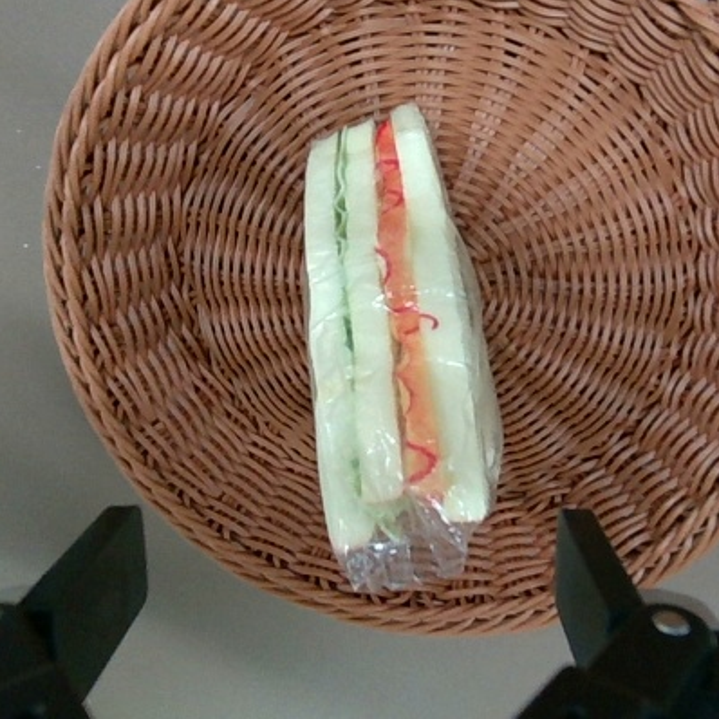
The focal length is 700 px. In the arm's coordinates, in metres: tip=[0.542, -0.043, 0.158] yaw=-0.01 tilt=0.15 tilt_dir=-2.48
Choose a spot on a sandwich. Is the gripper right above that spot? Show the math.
Sandwich: pixel (394, 376)
Spot straight below the gripper: (381, 441)
Offset right in the image ≈ 0.002 m
Offset up in the image ≈ 0.015 m
Image right, in the arm's axes = (cos(yaw), sin(yaw)) = (cos(-0.01), sin(-0.01)) = (1.000, -0.010)
Image up, in the arm's axes = (-sin(yaw), cos(yaw)) = (0.010, 1.000)
Move = offset right × image right + offset up × image up = 0.002 × (1.000, -0.010) + 0.015 × (0.010, 1.000) = (0.002, 0.015) m
Target = tip + move = (0.542, -0.043) + (0.002, 0.015) = (0.544, -0.028) m
Length of the move = √(0.002² + 0.015²) = 0.015 m
Lined up (within 0.02 m)? 0.015 < 0.02, so yes
